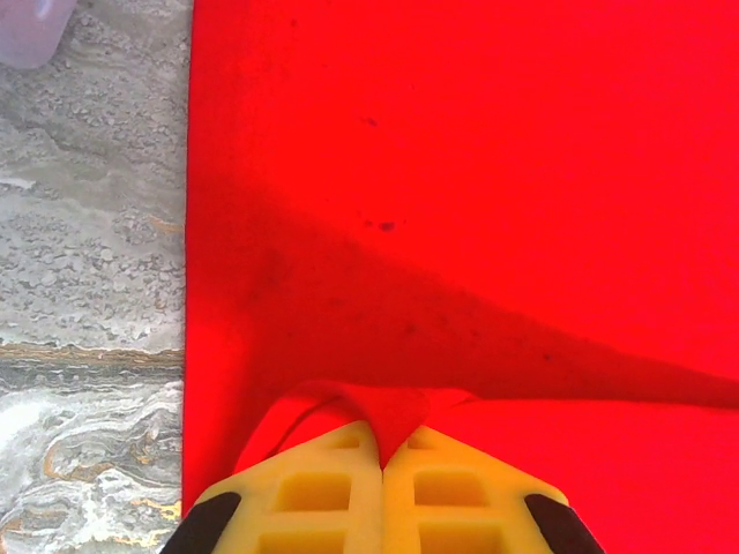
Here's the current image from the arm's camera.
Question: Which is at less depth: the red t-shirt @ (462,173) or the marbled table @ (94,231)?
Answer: the marbled table

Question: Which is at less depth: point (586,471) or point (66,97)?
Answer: point (66,97)

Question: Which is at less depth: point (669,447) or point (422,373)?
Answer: point (422,373)

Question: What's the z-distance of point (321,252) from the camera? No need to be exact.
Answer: ~6 inches

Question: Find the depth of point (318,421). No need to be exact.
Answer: ~5 inches

